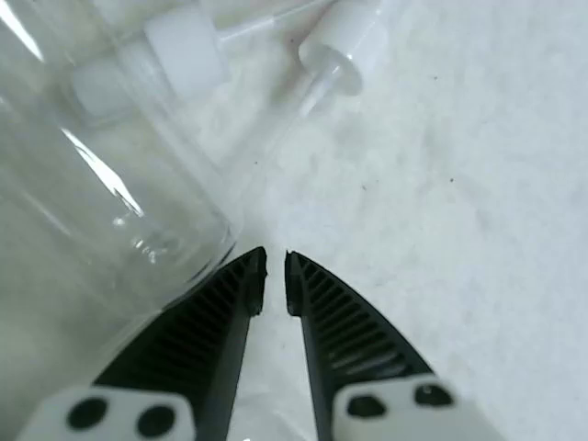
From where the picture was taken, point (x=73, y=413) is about 7.3 centimeters away.
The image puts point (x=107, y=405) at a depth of 7.5 centimeters.
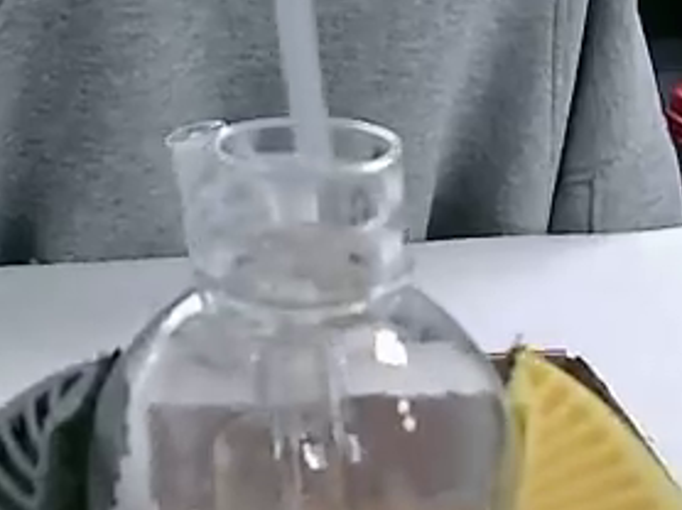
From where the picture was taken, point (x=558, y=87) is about 55.9 centimeters away.
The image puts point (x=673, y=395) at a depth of 45.2 centimeters.
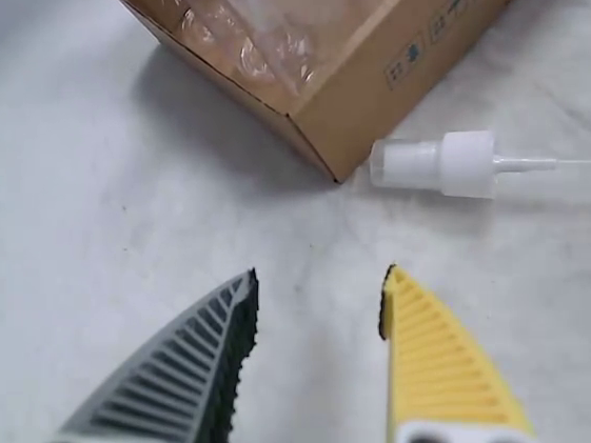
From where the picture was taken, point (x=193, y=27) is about 26.1 centimeters away.
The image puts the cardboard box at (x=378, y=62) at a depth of 15.6 centimeters.
